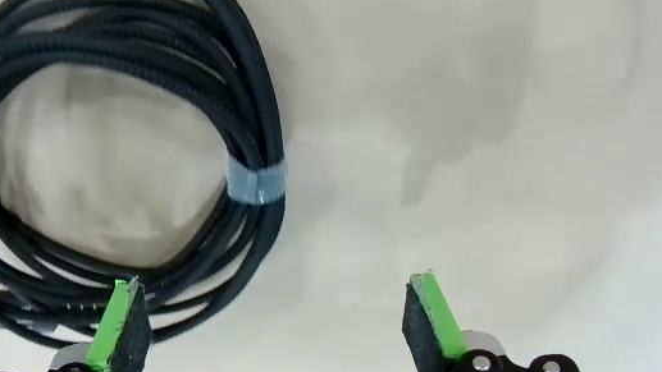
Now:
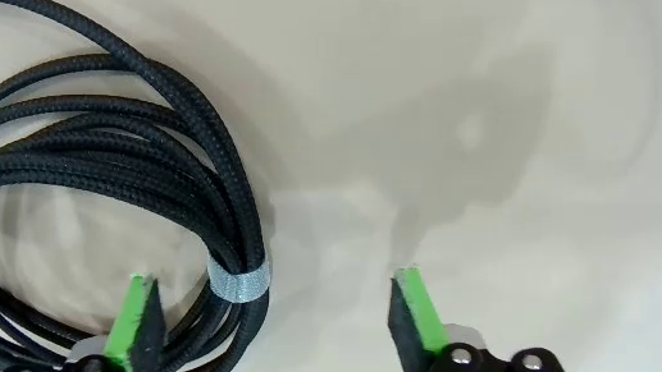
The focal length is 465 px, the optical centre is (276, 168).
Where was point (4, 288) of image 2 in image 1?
[12, 211]
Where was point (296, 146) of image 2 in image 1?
[320, 50]
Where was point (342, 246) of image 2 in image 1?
[360, 157]
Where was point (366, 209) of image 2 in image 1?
[385, 118]
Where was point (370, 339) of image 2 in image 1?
[383, 264]
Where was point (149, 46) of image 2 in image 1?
out of view
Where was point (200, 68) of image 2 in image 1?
out of view
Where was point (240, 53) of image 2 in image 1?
out of view
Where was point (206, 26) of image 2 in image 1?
out of view
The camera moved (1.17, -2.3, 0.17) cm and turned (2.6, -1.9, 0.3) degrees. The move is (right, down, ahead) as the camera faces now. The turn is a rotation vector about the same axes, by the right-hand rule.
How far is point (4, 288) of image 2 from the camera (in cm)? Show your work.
In image 1: (12, 211)
Lens distortion: too large to triangulate
Depth by eye ≈ 15.8 cm
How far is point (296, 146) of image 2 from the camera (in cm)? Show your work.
In image 1: (320, 50)
Lens distortion: small
With the camera's turn undone = (320, 50) rotated by (-2.6, 1.9, -0.3) degrees = (335, 72)
Disparity in y = 72 − 146 = -74 px
Pixels from centre = 72 − 168 = -96 px
Depth = (focal length × move down − pixels from centre × move ahead) ÷ disparity = (465 × (-2.3) − (-96) × 0.17) ÷ (-74) = (-1069.5 − (-16.32)) ÷ (-74) = -1053.18 ÷ (-74) = 14.2 cm
